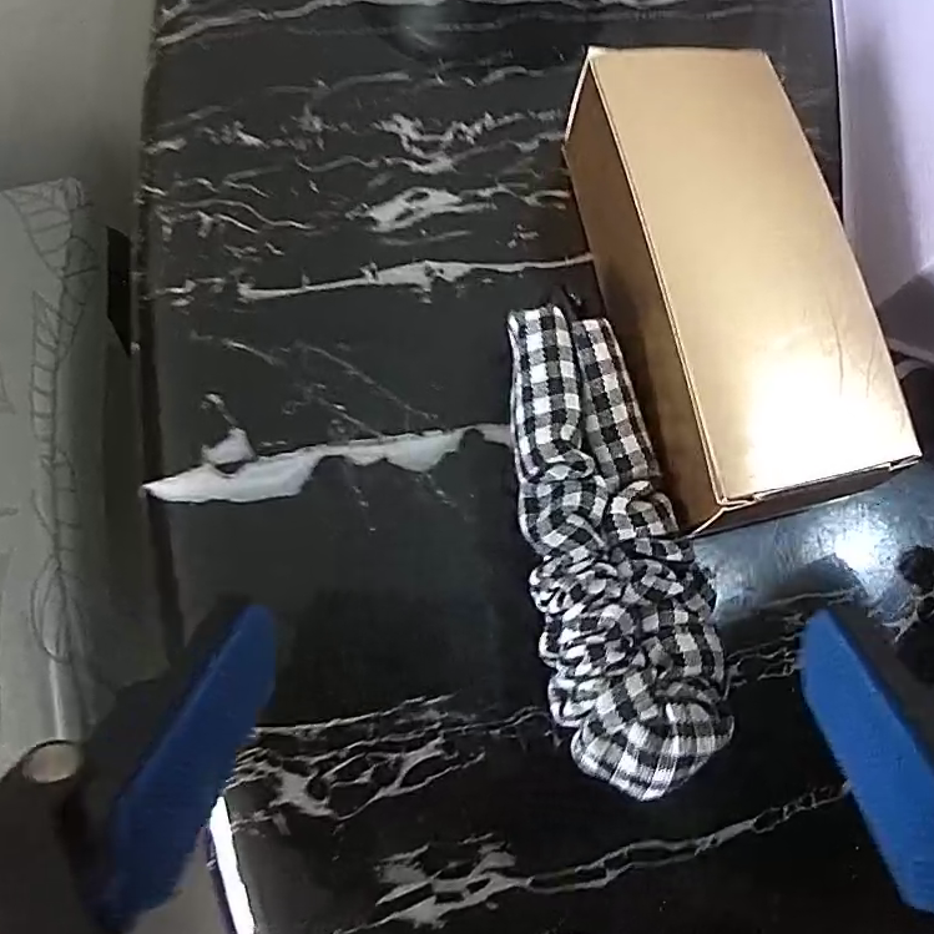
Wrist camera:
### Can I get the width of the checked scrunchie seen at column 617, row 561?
Around 2.8 cm.

